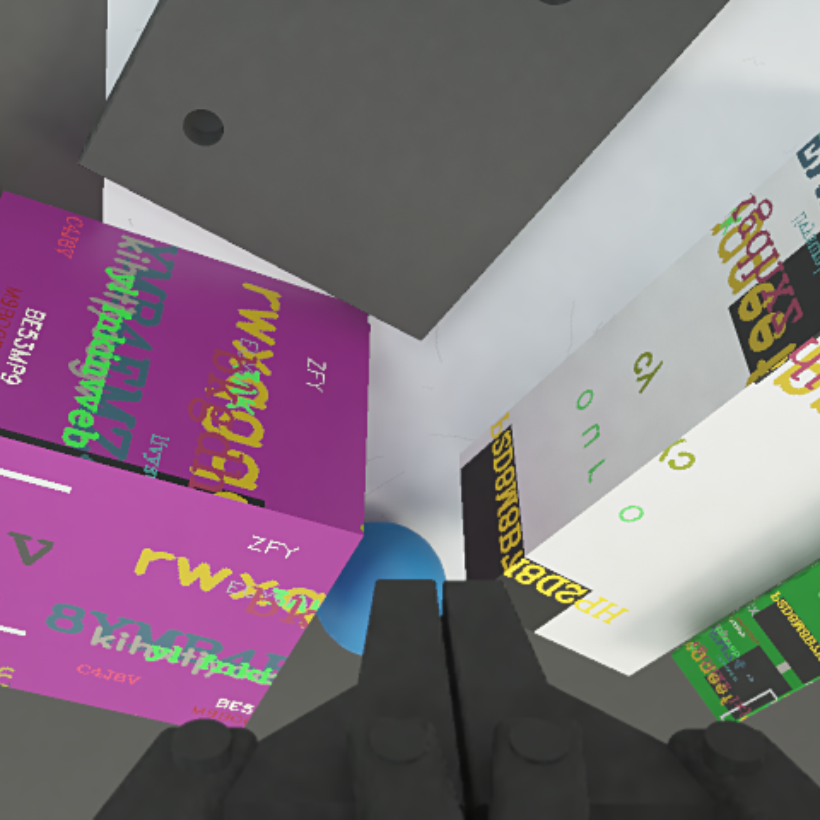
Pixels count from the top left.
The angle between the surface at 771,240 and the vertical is 0 degrees.
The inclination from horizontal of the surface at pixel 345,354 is 90 degrees.
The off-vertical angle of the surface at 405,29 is 90 degrees.
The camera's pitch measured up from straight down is 44 degrees.
